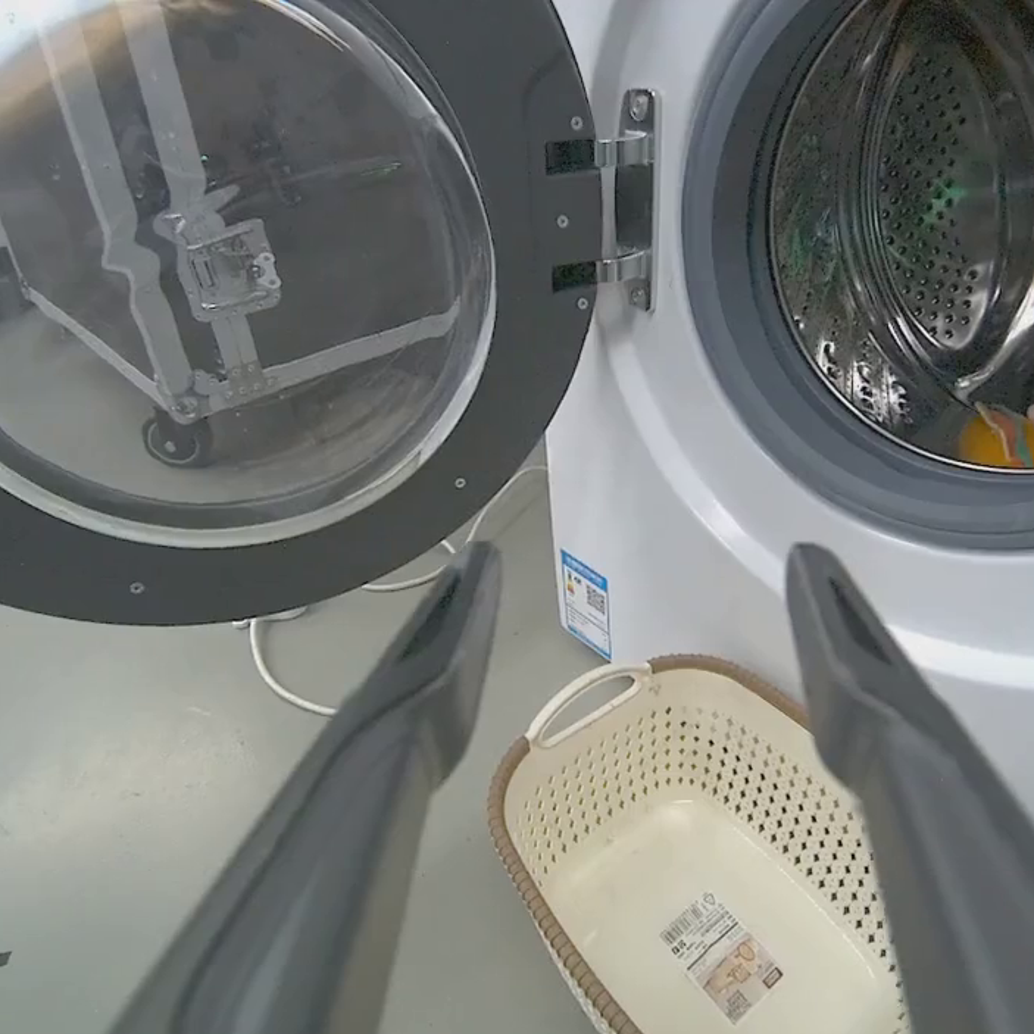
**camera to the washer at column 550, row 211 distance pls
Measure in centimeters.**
About 45.7 centimeters from the camera.

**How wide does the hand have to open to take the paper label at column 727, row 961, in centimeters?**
That'd be about 5.4 centimeters.

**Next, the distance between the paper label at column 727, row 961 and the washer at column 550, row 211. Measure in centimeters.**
Around 55.1 centimeters, point to point.

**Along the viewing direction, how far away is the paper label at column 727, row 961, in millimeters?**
540 millimeters from the camera.

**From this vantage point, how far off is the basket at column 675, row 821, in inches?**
It's about 25.1 inches away.

